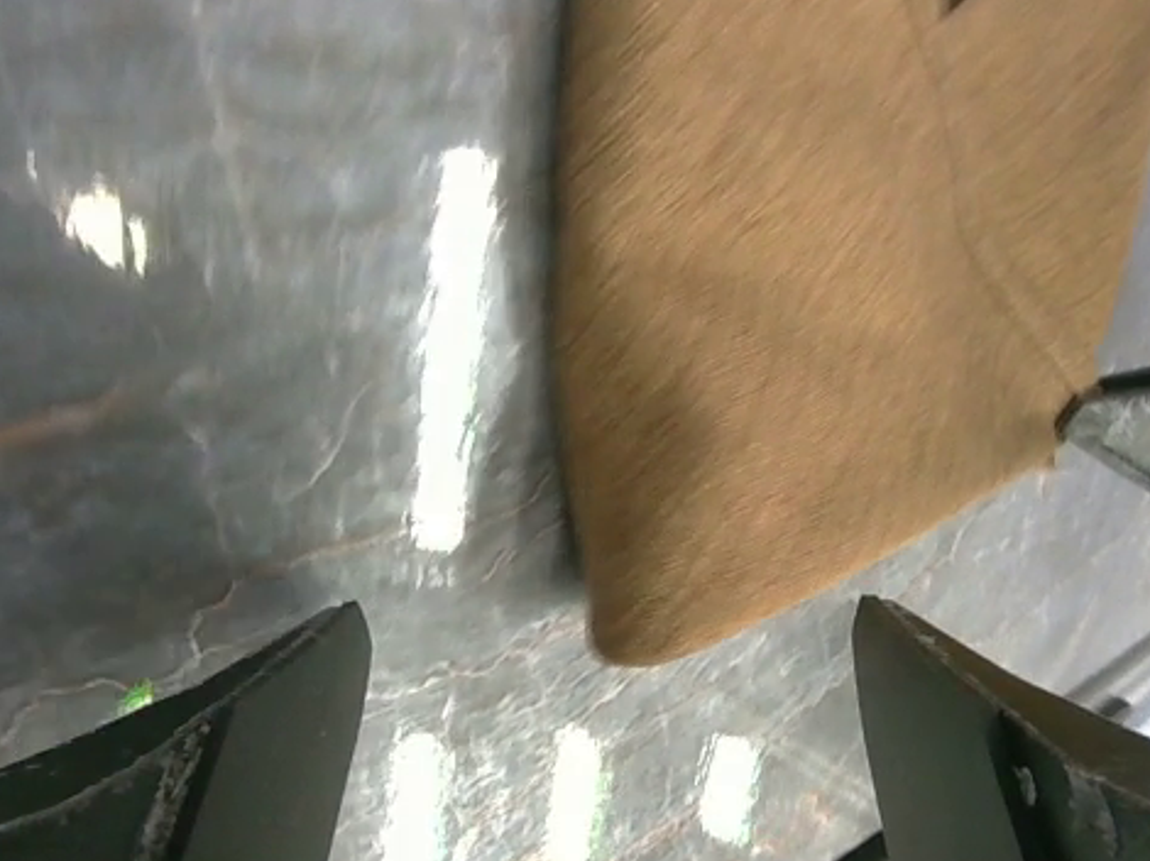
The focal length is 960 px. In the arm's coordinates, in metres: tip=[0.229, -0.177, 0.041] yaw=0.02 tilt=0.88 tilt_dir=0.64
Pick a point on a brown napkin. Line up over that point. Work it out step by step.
Brown napkin: at (857, 135)
Where the gripper would land: (470, 553)
Offset right in the image: about 0.089 m
Offset up in the image: about 0.068 m
Image right, in the arm's axes = (cos(yaw), sin(yaw)) = (cos(0.02), sin(0.02)) = (1.000, 0.020)
Image up, in the arm's axes = (-sin(yaw), cos(yaw)) = (-0.020, 1.000)
Move = offset right * image right + offset up * image up = 0.089 * (1.000, 0.020) + 0.068 * (-0.020, 1.000) = (0.088, 0.070) m
Goal = tip + move = (0.229, -0.177) + (0.088, 0.070) = (0.317, -0.107) m
Distance to move = sqrt(0.088^2 + 0.070^2) = 0.112 m
Lined up already (within 0.02 m)? 0.112 >= 0.02, so no
